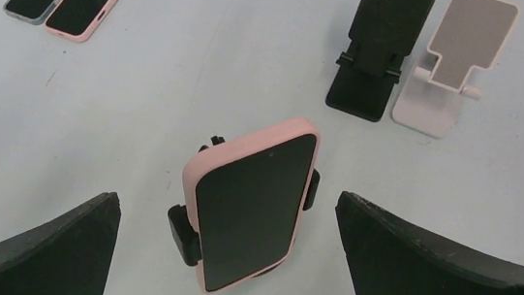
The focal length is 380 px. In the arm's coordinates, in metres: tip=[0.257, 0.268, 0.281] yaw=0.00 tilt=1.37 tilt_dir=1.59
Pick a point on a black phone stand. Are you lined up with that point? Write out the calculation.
Black phone stand: at (394, 8)
Going straight down, the gripper lands at: (252, 276)
Gap right in the picture: about 0.155 m
Gap up in the picture: about 0.260 m
Picture right, in the arm's axes = (cos(yaw), sin(yaw)) = (cos(0.00), sin(0.00)) = (1.000, 0.000)
Picture up, in the arm's axes = (-sin(yaw), cos(yaw)) = (0.000, 1.000)
Move = gap right * picture right + gap up * picture up = 0.155 * (1.000, 0.000) + 0.260 * (0.000, 1.000) = (0.155, 0.260) m
New position = tip + move = (0.257, 0.268) + (0.155, 0.260) = (0.412, 0.528) m
Length of the move = sqrt(0.155^2 + 0.260^2) = 0.303 m
Lined up (within 0.02 m)? 0.303 >= 0.02, so no
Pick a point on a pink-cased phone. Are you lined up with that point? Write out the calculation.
Pink-cased phone: at (213, 158)
Going straight down, the gripper lands at: (252, 276)
Gap right in the picture: about -0.008 m
Gap up in the picture: about 0.028 m
Picture right, in the arm's axes = (cos(yaw), sin(yaw)) = (cos(0.00), sin(0.00)) = (1.000, 0.000)
Picture up, in the arm's axes = (-sin(yaw), cos(yaw)) = (0.000, 1.000)
Move = gap right * picture right + gap up * picture up = -0.008 * (1.000, 0.000) + 0.028 * (0.000, 1.000) = (-0.008, 0.028) m
New position = tip + move = (0.257, 0.268) + (-0.008, 0.028) = (0.249, 0.296) m
Length of the move = sqrt((-0.008)^2 + 0.028^2) = 0.029 m
Lined up (within 0.02 m)? 0.029 >= 0.02, so no
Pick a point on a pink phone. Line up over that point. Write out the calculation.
Pink phone: at (246, 185)
Going straight down, the gripper lands at: (252, 276)
Gap right in the picture: about 0.005 m
Gap up in the picture: about 0.025 m
Picture right, in the arm's axes = (cos(yaw), sin(yaw)) = (cos(0.00), sin(0.00)) = (1.000, 0.000)
Picture up, in the arm's axes = (-sin(yaw), cos(yaw)) = (0.000, 1.000)
Move = gap right * picture right + gap up * picture up = 0.005 * (1.000, 0.000) + 0.025 * (0.000, 1.000) = (0.005, 0.025) m
New position = tip + move = (0.257, 0.268) + (0.005, 0.025) = (0.262, 0.293) m
Length of the move = sqrt(0.005^2 + 0.025^2) = 0.025 m
Lined up to begin with (within 0.02 m)? 0.025 >= 0.02, so no
